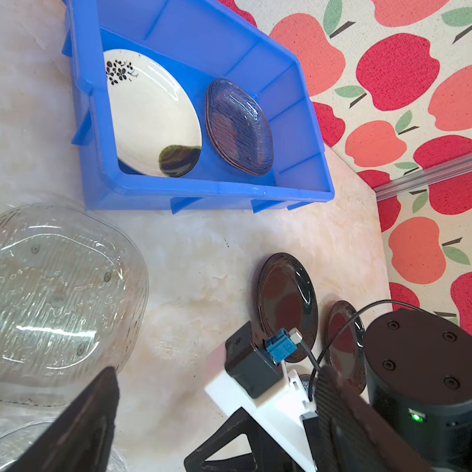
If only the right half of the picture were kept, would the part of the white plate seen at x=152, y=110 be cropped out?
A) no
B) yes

B

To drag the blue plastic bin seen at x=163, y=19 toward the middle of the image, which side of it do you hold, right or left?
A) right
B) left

A

